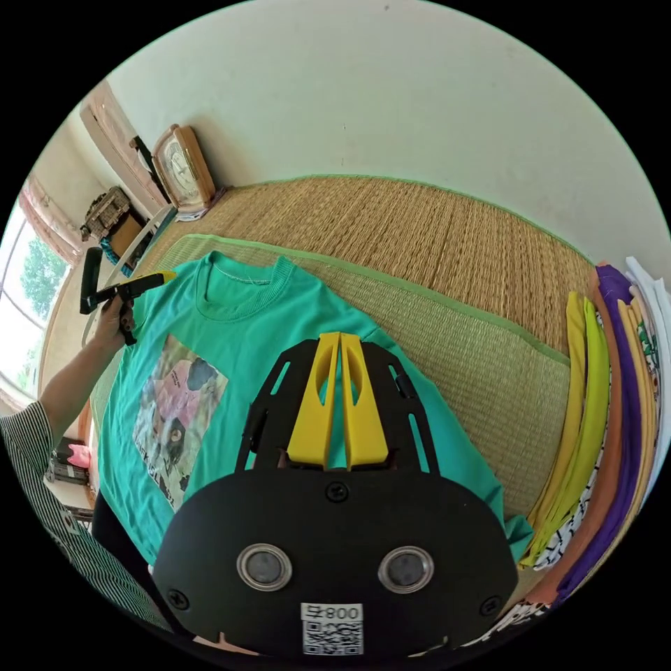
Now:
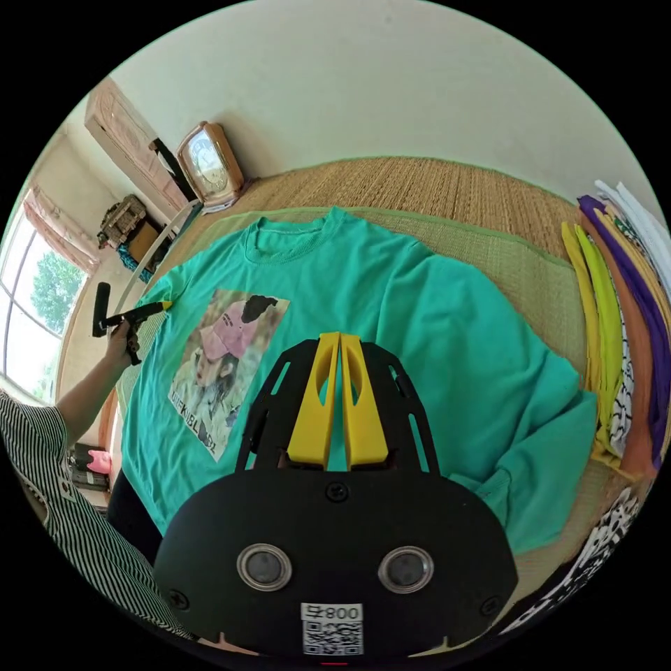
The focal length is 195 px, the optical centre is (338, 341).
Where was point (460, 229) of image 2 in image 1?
[438, 304]
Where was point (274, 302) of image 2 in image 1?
[215, 374]
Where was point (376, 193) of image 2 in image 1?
[343, 234]
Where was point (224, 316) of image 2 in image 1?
[173, 374]
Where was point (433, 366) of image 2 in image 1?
hidden
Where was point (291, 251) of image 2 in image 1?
[236, 309]
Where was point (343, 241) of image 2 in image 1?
[289, 310]
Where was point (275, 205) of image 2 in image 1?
[236, 230]
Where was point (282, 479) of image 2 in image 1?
on the gripper
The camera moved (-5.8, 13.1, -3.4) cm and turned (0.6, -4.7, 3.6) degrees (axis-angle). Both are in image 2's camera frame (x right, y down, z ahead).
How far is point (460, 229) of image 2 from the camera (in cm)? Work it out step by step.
Match in image 1: (438, 304)
Lens distortion: too large to triangulate
Depth by eye ≈ 25.6 cm
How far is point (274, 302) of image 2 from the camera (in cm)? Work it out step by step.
Match in image 1: (215, 374)
Lens distortion: too large to triangulate
Depth by eye ≈ 31.1 cm
